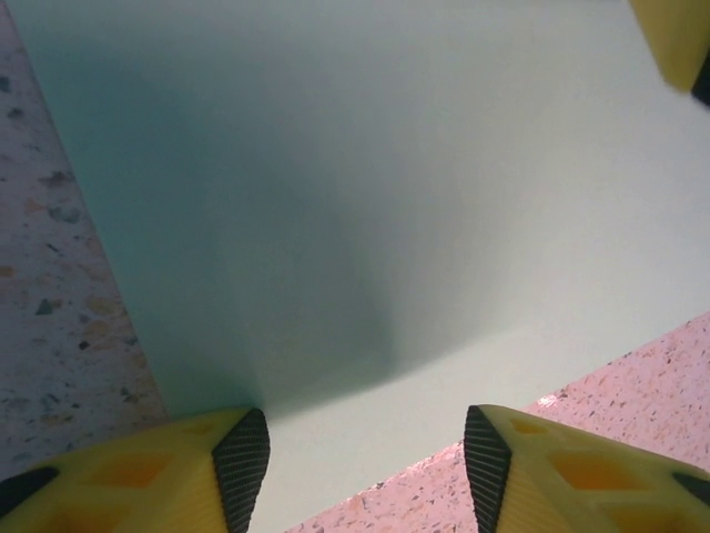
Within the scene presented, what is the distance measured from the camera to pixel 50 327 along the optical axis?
0.070 m

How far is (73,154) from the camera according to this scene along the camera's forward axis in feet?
0.213

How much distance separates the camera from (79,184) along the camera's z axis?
0.218 ft

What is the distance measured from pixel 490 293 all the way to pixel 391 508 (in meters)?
0.064

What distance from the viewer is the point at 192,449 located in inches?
2.69

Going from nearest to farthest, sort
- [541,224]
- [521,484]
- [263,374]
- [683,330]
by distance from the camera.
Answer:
[521,484]
[263,374]
[541,224]
[683,330]

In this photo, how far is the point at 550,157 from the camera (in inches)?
4.13

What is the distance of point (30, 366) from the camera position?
0.232ft

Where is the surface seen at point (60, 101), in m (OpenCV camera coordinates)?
(-0.043, -0.024, 0.063)

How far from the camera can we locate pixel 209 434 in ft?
0.241

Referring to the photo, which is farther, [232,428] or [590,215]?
[590,215]

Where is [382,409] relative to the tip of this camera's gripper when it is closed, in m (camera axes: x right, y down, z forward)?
(0.005, 0.001, 0.012)

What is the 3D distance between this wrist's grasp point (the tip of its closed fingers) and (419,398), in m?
0.022

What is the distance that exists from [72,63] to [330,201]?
4.6cm

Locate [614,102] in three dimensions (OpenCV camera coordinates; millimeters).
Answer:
(66, -42, 109)

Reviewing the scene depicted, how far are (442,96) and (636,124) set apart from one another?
0.063 metres

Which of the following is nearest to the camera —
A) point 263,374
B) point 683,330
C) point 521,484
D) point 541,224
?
point 521,484

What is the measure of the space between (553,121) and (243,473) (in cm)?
10.3

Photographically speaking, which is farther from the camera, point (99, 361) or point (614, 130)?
point (614, 130)

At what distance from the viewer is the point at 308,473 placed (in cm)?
10.1

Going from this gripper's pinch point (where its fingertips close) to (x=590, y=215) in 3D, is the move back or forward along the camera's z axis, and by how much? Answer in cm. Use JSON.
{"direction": "forward", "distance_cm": 2.4}

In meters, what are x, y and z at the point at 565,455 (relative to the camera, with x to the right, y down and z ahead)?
(0.033, 0.030, 0.068)

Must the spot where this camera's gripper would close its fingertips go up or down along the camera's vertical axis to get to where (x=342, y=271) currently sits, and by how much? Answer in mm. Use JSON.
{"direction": "up", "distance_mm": 33}

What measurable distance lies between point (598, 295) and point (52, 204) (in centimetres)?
13.6

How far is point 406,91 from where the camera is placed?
85 millimetres

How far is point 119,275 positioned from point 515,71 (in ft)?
0.294
